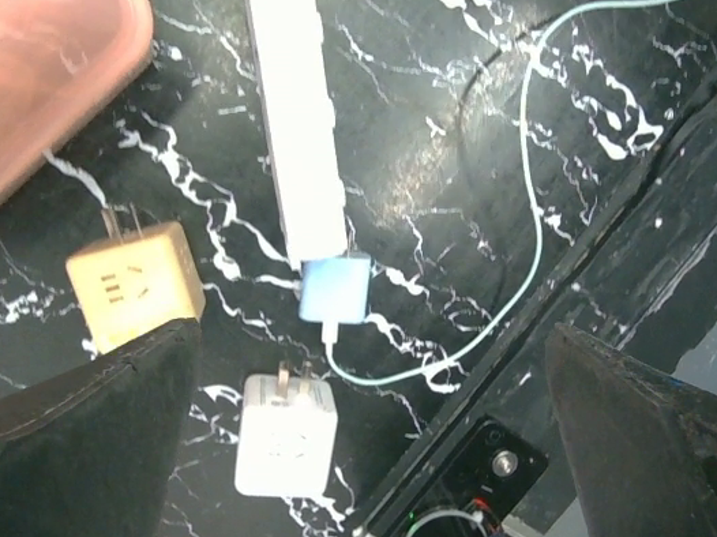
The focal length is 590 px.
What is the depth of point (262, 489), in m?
0.357
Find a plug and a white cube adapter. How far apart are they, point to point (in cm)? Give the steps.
Plug: pixel (336, 289), depth ≈ 36.8 cm
White cube adapter: pixel (285, 436), depth ≈ 35.1 cm
Difference across the image ≈ 9.2 cm
Depth difference = 36.8 − 35.1 = 1.7 cm
Total distance = √(difference across the image² + depth difference²) = √(9.2² + 1.7²) = 9.4 cm
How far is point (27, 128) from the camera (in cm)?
23.4
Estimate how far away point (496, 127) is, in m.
0.390
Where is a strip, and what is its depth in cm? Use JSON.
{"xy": [292, 94], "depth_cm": 28.5}
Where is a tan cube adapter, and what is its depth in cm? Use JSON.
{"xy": [134, 285], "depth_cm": 31.4}
